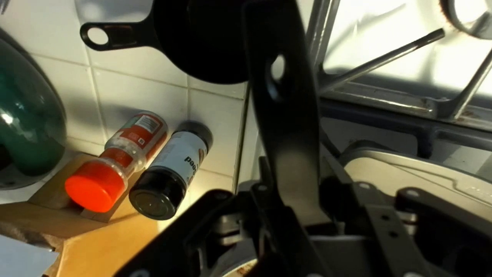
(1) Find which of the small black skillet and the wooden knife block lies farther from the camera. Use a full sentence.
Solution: Seen from the camera, of the small black skillet and the wooden knife block the further one is the wooden knife block.
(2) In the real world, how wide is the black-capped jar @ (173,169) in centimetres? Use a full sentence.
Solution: The black-capped jar @ (173,169) measures 4.0 centimeters across.
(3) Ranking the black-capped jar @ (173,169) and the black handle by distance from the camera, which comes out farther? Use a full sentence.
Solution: Measured from the camera, the farther of the black-capped jar @ (173,169) and the black handle is the black-capped jar.
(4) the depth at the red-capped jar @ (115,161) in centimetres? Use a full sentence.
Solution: The depth at the red-capped jar @ (115,161) is 26.4 centimeters.
